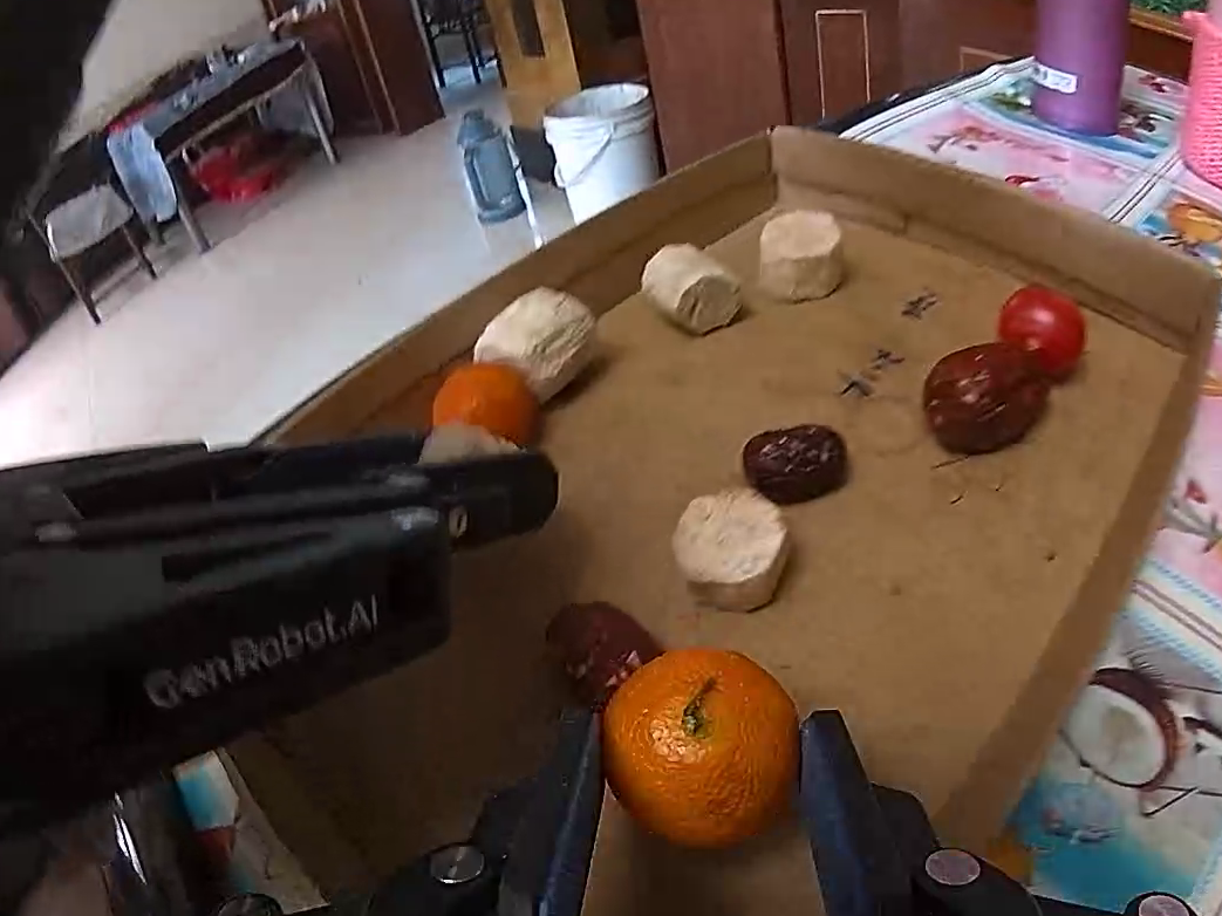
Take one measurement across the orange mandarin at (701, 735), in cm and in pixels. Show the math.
Physical size ~ 3.5 cm
Edges: (701, 648), (701, 848)
Size in pixels = 848 - 648 = 200 px
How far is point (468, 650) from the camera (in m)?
0.176
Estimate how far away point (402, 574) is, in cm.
8.0
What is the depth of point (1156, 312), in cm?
21.3
